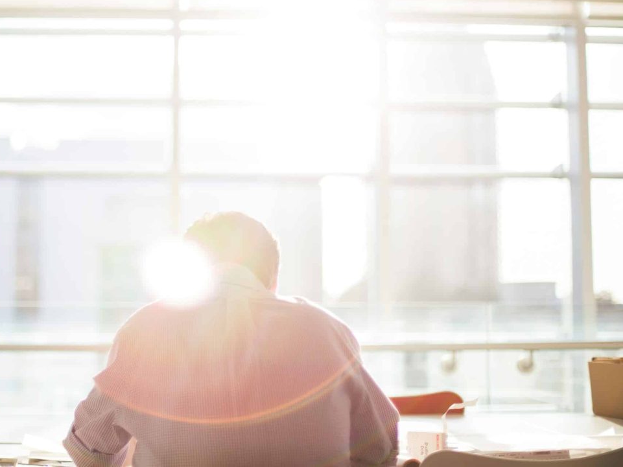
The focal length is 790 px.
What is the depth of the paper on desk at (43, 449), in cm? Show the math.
Opposite edges: (21, 445), (68, 453)
Physical span ≈ 13.5 cm
Span in pixels = √((68 - 21)² + (453 - 445)²) = 48 px
Distance = focal length · physical span / span in pixels = 790 · 13.5 / 48 = 222.2 cm
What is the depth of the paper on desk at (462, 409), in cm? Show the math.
Opposite edges: (477, 397), (443, 434)
Physical span ≈ 13.6 cm
Span in pixels = √((477 - 443)² + (434 - 397)²) = 50 px
Distance = focal length · physical span / span in pixels = 790 · 13.6 / 50 = 214.9 cm
